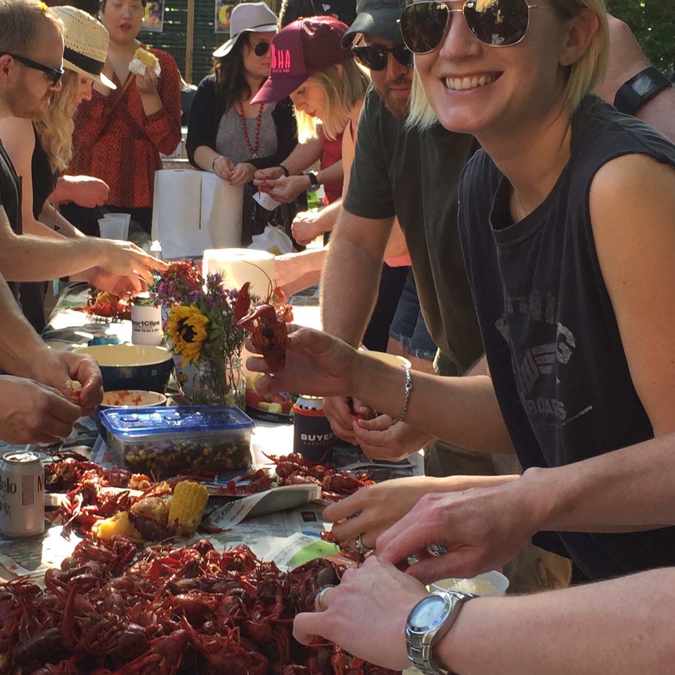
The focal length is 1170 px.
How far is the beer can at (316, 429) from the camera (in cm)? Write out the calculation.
Endpoints: (313, 396), (314, 461)
Real size ≈ 18.9 cm
Apparent size = sqrt((314 - 313)^2 + (461 - 396)^2) = 65 px
Depth = focal length * real size / apparent size = 1170 * 18.9 / 65 = 340.2 cm
